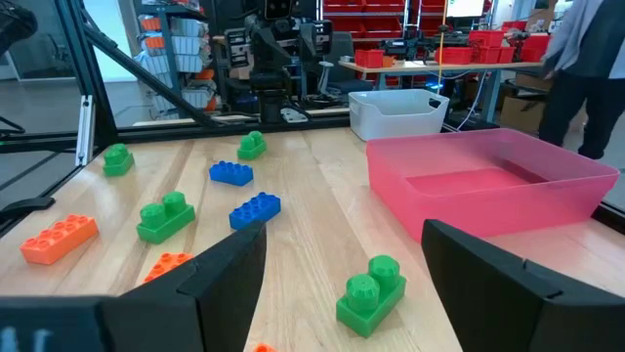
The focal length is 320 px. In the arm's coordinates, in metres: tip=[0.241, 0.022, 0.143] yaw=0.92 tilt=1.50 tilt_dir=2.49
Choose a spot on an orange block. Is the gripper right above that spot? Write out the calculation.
Orange block: pixel (44, 248)
Going straight down, the gripper lands: below the picture
Offset right in the picture ≈ -0.287 m
Offset up in the picture ≈ 0.166 m
Picture right, in the arm's axes = (cos(yaw), sin(yaw)) = (cos(0.92), sin(0.92)) = (0.606, 0.796)
Picture up, in the arm's axes = (-sin(yaw), cos(yaw)) = (-0.796, 0.606)
Move = offset right * picture right + offset up * picture up = -0.287 * (0.606, 0.796) + 0.166 * (-0.796, 0.606) = (-0.306, -0.128) m
Target = tip + move = (0.241, 0.022) + (-0.306, -0.128) = (-0.065, -0.106) m
Length of the move = sqrt((-0.306)^2 + (-0.128)^2) = 0.332 m
Lined up (within 0.02 m)? 0.332 >= 0.02, so no
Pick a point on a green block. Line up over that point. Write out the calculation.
Green block: pixel (376, 288)
Going straight down, the gripper lands: below the picture
Offset right in the picture ≈ 0.032 m
Offset up in the picture ≈ 0.091 m
Picture right, in the arm's axes = (cos(yaw), sin(yaw)) = (cos(0.92), sin(0.92)) = (0.606, 0.796)
Picture up, in the arm's axes = (-sin(yaw), cos(yaw)) = (-0.796, 0.606)
Move = offset right * picture right + offset up * picture up = 0.032 * (0.606, 0.796) + 0.091 * (-0.796, 0.606) = (-0.053, 0.081) m
Target = tip + move = (0.241, 0.022) + (-0.053, 0.081) = (0.188, 0.103) m
Length of the move = sqrt((-0.053)^2 + 0.081^2) = 0.097 m
Already lined up (within 0.02 m)? 0.097 >= 0.02, so no
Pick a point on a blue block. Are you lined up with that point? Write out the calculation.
Blue block: pixel (259, 209)
Going straight down, the gripper lands: below the picture
Offset right in the picture ≈ -0.080 m
Offset up in the picture ≈ 0.236 m
Picture right, in the arm's axes = (cos(yaw), sin(yaw)) = (cos(0.92), sin(0.92)) = (0.606, 0.796)
Picture up, in the arm's axes = (-sin(yaw), cos(yaw)) = (-0.796, 0.606)
Move = offset right * picture right + offset up * picture up = -0.080 * (0.606, 0.796) + 0.236 * (-0.796, 0.606) = (-0.236, 0.079) m
Target = tip + move = (0.241, 0.022) + (-0.236, 0.079) = (0.005, 0.101) m
Length of the move = sqrt((-0.236)^2 + 0.079^2) = 0.249 m
Lined up (within 0.02 m)? 0.249 >= 0.02, so no
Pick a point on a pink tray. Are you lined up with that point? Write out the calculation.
Pink tray: pixel (491, 181)
Going straight down, the gripper lands: below the picture
Offset right in the picture ≈ 0.252 m
Offset up in the picture ≈ 0.339 m
Picture right, in the arm's axes = (cos(yaw), sin(yaw)) = (cos(0.92), sin(0.92)) = (0.606, 0.796)
Picture up, in the arm's axes = (-sin(yaw), cos(yaw)) = (-0.796, 0.606)
Move = offset right * picture right + offset up * picture up = 0.252 * (0.606, 0.796) + 0.339 * (-0.796, 0.606) = (-0.117, 0.406) m
Target = tip + move = (0.241, 0.022) + (-0.117, 0.406) = (0.124, 0.428) m
Length of the move = sqrt((-0.117)^2 + 0.406^2) = 0.423 m
Lined up (within 0.02 m)? 0.423 >= 0.02, so no
